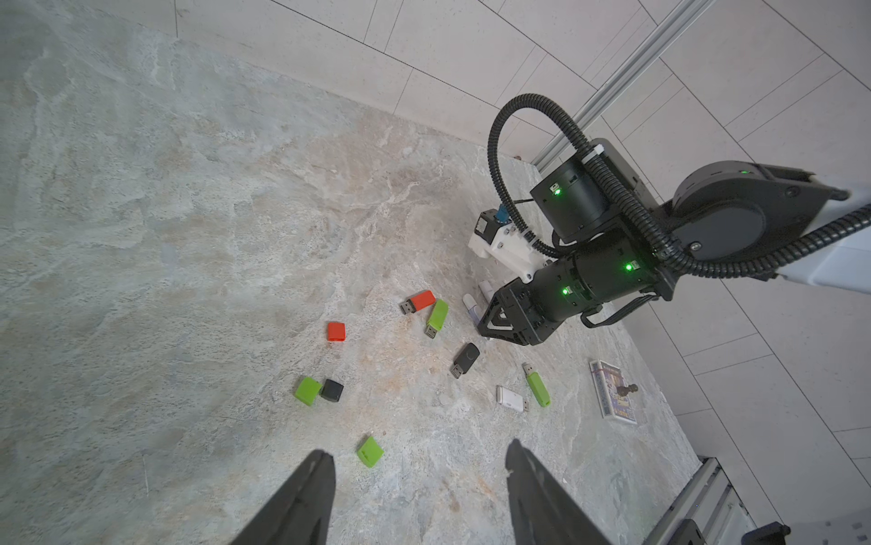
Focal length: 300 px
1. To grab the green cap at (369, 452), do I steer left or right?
left
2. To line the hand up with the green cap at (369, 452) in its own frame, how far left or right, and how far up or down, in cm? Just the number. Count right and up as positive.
[-4.6, -14.9]
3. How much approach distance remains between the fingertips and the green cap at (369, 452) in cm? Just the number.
11.0
